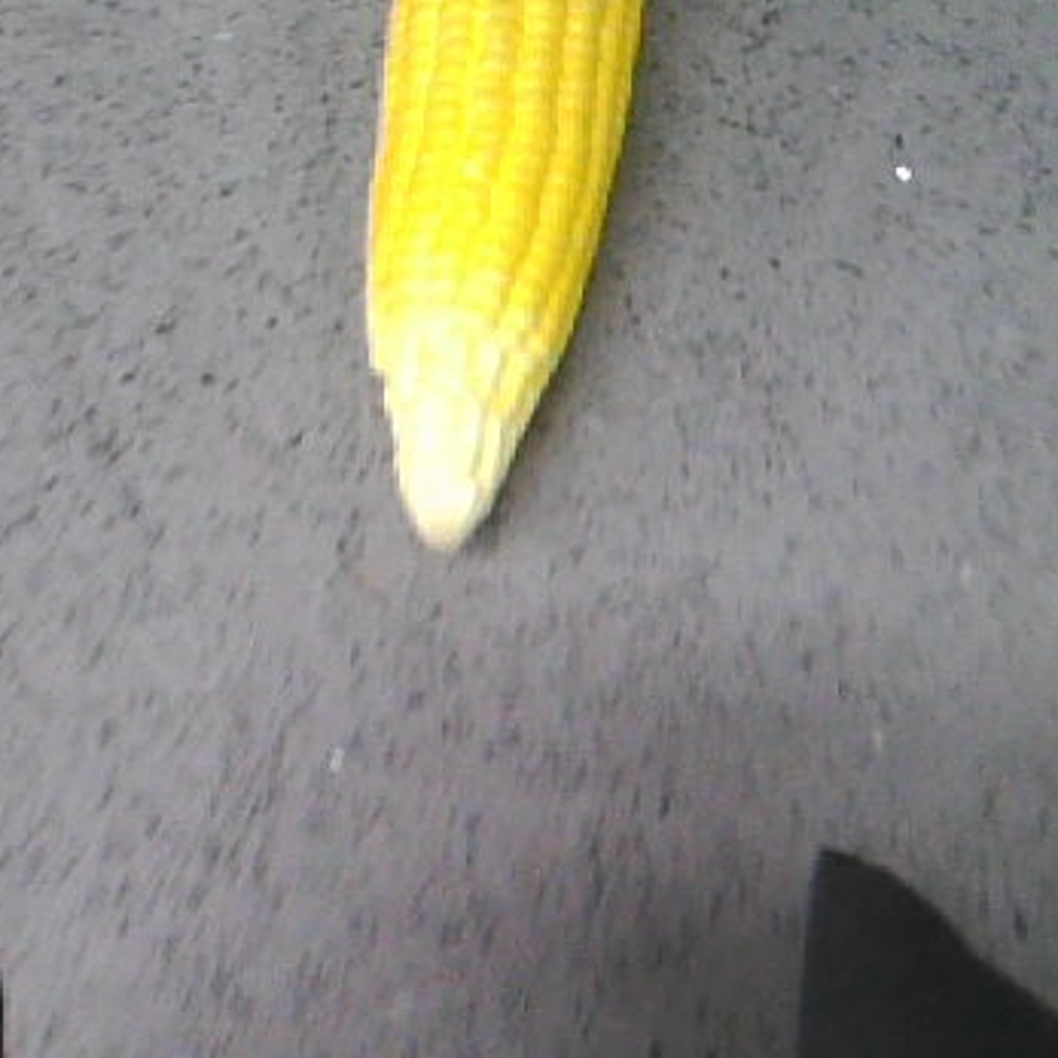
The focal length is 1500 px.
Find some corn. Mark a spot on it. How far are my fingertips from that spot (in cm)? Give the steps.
Where the fingertips would meet: pixel (422, 1022), depth ≈ 11.7 cm
Corn: pixel (519, 7), depth ≈ 27.6 cm
Ahead = object depth − fingertip depth = 27.6 − 11.7 = 15.9 cm
Right of the fingertips ≈ 2.2 cm
Down from the fingertips ≈ -14.2 cm
Straight-line distance = √(ahead² + right² + down²) = √(15.9² + 2.2² + (-14.2)²) = 21.4 cm
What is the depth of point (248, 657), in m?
0.281
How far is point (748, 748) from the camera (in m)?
0.275
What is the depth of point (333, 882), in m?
0.267
